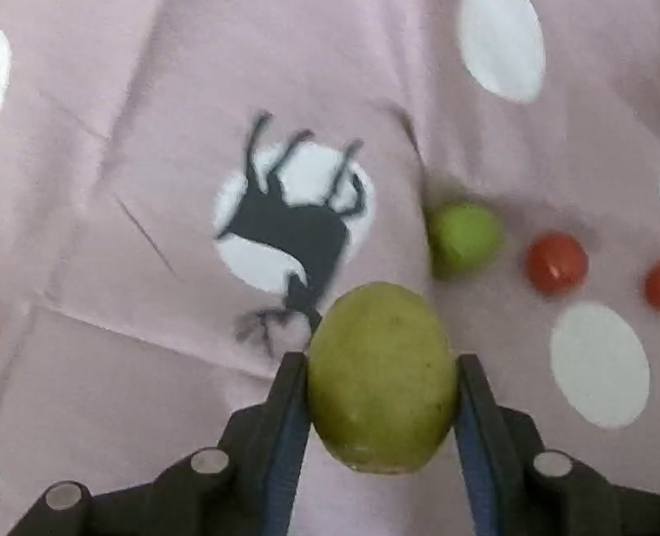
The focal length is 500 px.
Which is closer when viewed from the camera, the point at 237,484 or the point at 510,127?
the point at 237,484

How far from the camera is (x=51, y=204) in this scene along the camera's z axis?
0.662 ft

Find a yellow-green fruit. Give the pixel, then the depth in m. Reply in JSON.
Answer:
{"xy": [382, 375], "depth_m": 0.100}

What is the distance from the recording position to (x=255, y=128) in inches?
8.61

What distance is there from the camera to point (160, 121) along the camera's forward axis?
0.209 meters

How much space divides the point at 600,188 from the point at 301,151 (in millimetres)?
167

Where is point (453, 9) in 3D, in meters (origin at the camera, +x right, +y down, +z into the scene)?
(0.059, -0.128, 0.217)

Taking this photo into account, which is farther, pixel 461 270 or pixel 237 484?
pixel 461 270

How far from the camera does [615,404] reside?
0.213 metres

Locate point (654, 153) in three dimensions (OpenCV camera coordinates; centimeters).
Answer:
(22.6, -8.0, 28.9)

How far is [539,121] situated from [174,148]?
0.188m

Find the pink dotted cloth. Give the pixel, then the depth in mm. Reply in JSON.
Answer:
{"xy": [102, 119], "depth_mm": 203}

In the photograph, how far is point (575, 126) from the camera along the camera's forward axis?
255mm

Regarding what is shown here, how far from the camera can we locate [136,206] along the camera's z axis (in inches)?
8.24

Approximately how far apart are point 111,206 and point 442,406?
0.171m

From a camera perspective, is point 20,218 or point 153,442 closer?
point 153,442

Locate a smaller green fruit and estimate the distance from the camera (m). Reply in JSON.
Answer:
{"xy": [465, 237], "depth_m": 0.213}

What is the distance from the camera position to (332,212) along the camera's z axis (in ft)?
0.682

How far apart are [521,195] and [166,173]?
0.555 ft

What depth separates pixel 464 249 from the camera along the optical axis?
21.3cm
